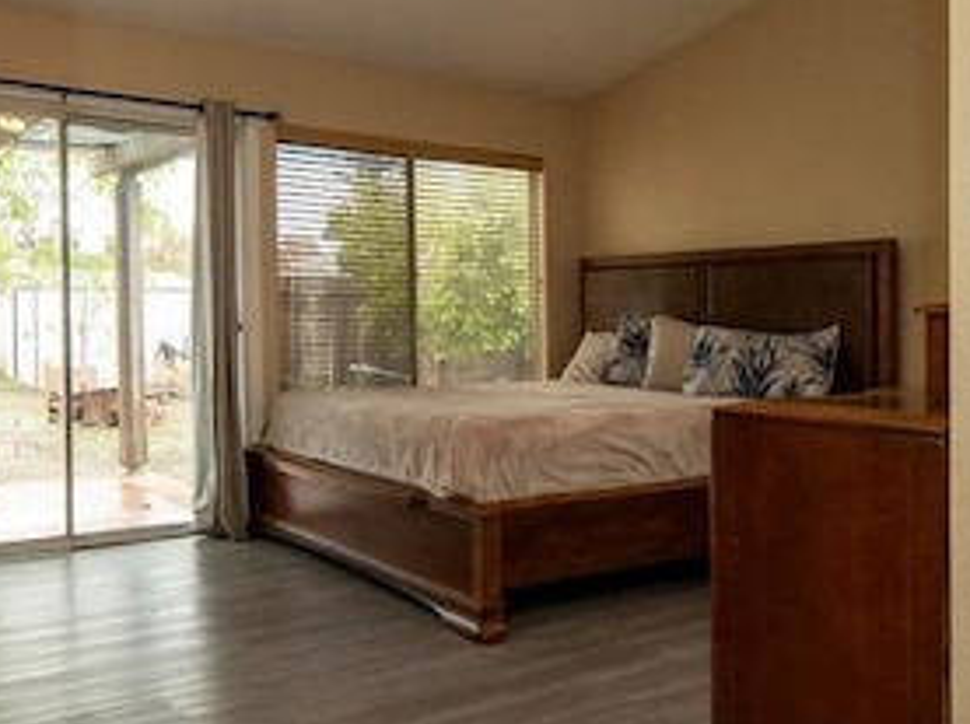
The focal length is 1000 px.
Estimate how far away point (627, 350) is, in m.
5.406
